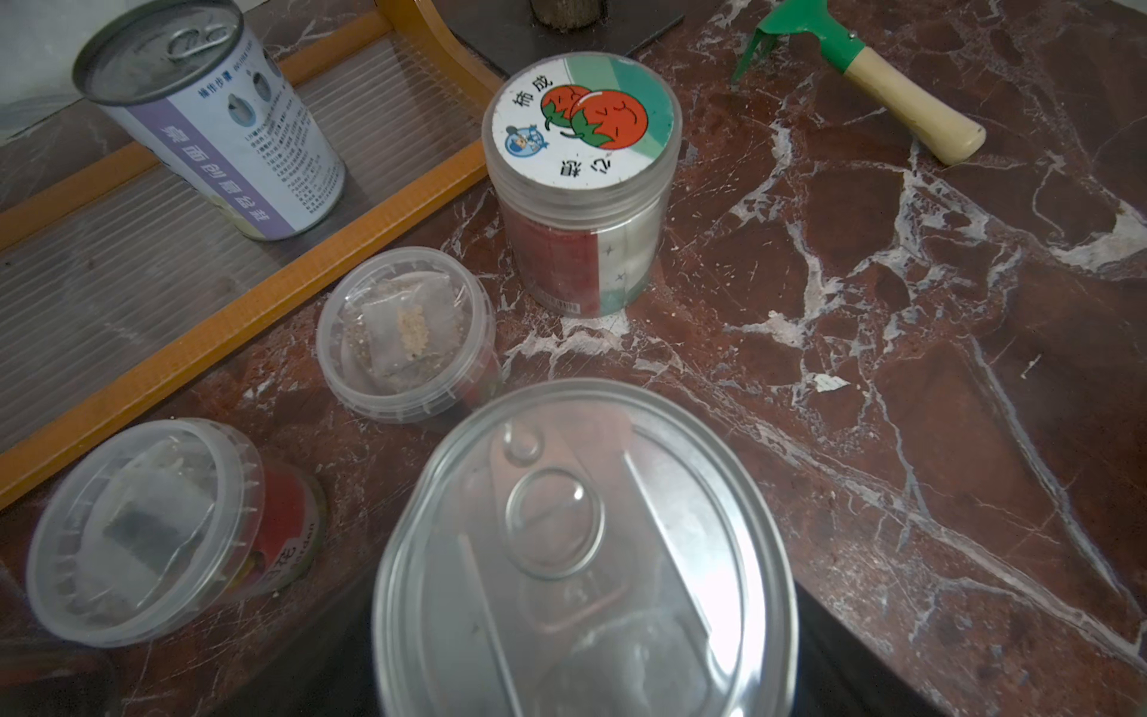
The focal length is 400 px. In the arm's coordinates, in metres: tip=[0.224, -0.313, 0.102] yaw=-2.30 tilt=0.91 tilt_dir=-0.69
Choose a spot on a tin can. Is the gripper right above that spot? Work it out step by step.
Tin can: pixel (583, 560)
Going straight down, the gripper lands at: (571, 584)
Offset right in the picture ≈ 0.002 m
Offset up in the picture ≈ 0.005 m
Picture right, in the arm's axes = (cos(yaw), sin(yaw)) = (cos(-2.30), sin(-2.30)) = (-0.666, -0.746)
Picture up, in the arm's axes = (-sin(yaw), cos(yaw)) = (0.746, -0.666)
Move = offset right × picture right + offset up × picture up = 0.002 × (-0.666, -0.746) + 0.005 × (0.746, -0.666) = (0.002, -0.005) m
Target = tip + move = (0.224, -0.313) + (0.002, -0.005) = (0.226, -0.318) m
Length of the move = √(0.002² + (-0.005)²) = 0.005 m
Lined up (within 0.02 m)? 0.005 < 0.02, so yes
